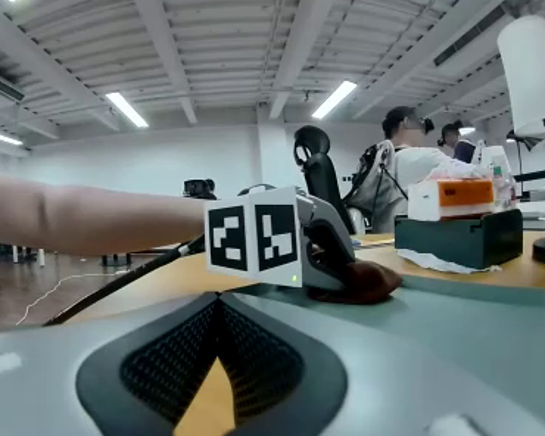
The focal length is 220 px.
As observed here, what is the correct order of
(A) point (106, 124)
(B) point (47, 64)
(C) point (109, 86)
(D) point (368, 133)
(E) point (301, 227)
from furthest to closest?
1. (D) point (368, 133)
2. (A) point (106, 124)
3. (C) point (109, 86)
4. (B) point (47, 64)
5. (E) point (301, 227)

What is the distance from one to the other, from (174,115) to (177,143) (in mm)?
610

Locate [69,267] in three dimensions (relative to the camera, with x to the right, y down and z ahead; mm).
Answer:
(-3182, 919, 2673)

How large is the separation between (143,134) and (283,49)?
308.4 centimetres

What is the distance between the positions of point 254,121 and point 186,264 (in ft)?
14.081

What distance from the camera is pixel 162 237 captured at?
10.76 inches

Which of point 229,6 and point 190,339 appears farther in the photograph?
point 229,6

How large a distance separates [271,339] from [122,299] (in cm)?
28.1

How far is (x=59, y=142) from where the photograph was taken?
3266 millimetres

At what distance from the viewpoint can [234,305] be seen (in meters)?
0.098

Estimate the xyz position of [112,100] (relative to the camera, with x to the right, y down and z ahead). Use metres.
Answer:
(-2.464, -1.829, 2.613)

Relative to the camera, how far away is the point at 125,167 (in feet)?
12.131

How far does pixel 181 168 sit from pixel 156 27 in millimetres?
2660

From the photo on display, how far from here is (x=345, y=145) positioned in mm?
4695

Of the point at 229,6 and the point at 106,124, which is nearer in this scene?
the point at 229,6

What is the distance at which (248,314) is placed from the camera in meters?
0.091

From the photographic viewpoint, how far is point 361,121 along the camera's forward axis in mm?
4772

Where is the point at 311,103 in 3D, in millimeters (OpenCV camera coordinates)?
(890, -2351, 4349)

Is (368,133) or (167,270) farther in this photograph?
(368,133)

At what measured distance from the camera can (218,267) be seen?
0.194 m

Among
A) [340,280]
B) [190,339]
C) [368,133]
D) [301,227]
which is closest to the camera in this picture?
[190,339]

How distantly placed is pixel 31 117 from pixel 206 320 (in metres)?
5.482

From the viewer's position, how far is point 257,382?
0.083 metres
